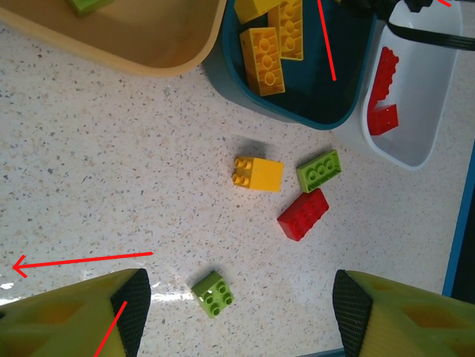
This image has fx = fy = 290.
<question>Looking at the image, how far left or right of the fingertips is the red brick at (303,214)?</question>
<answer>Right by 7.2 cm.</answer>
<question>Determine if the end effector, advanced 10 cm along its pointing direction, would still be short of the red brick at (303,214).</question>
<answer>Yes.</answer>
